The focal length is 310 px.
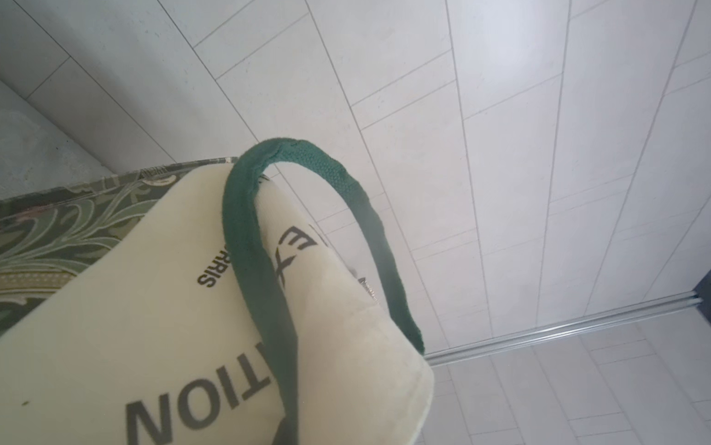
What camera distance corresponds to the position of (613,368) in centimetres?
88.5

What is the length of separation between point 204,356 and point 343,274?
0.056 m

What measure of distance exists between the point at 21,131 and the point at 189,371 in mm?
396

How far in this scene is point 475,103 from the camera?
0.452 meters

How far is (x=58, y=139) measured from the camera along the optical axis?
1.097ft

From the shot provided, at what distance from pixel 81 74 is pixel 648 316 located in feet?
4.219

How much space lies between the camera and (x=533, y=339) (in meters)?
0.966

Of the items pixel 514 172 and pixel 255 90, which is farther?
pixel 514 172

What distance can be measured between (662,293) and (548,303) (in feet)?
0.964

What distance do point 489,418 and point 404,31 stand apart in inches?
37.86

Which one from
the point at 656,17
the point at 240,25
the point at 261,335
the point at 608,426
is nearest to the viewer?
the point at 261,335

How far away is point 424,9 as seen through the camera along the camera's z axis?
14.36 inches

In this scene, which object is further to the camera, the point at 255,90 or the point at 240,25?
the point at 255,90

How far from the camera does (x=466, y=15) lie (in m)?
0.378

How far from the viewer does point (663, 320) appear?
89.9cm

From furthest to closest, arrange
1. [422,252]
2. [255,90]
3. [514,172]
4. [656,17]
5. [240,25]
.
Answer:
[422,252] → [514,172] → [656,17] → [255,90] → [240,25]

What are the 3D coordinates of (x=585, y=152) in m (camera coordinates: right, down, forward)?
(0.344, -0.096, 0.543)

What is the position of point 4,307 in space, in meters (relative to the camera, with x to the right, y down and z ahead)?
(-0.130, 0.029, 0.093)

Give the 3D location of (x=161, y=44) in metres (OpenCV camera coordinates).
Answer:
(-0.215, -0.183, 0.326)

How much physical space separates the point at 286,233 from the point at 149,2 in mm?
337

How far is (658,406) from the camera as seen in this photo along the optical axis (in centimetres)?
82.3

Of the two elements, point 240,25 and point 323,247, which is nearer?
point 323,247

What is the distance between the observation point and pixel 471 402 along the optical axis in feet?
3.104
